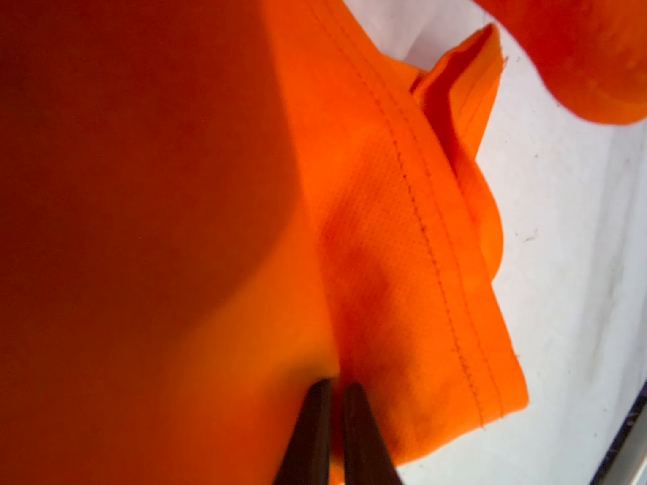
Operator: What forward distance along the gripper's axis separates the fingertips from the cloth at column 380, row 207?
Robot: 0.8 inches
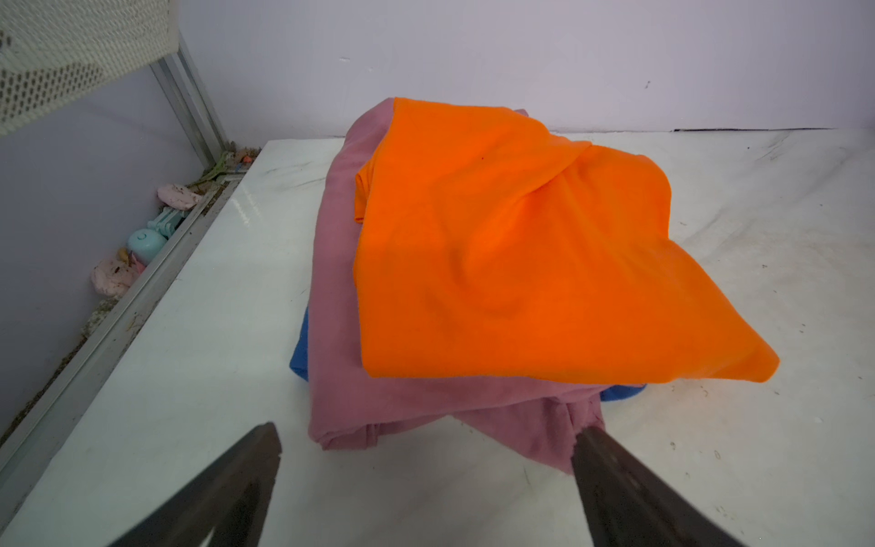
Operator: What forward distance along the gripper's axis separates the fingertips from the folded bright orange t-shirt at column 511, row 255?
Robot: 2.5 inches
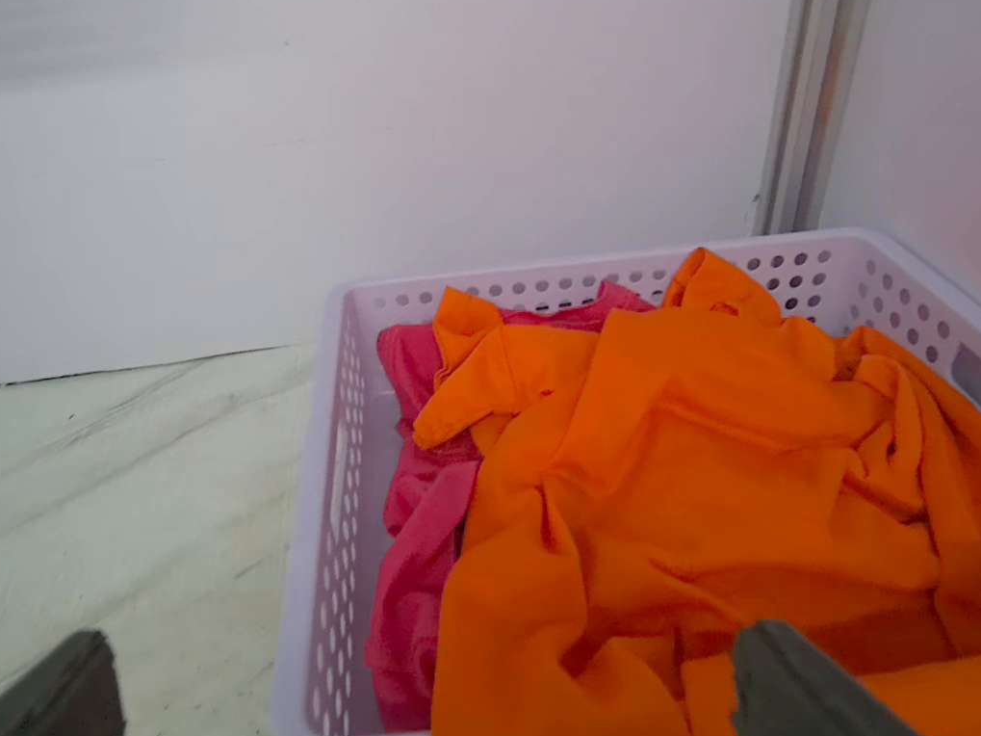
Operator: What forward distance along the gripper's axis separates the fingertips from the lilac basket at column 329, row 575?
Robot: 4.9 inches
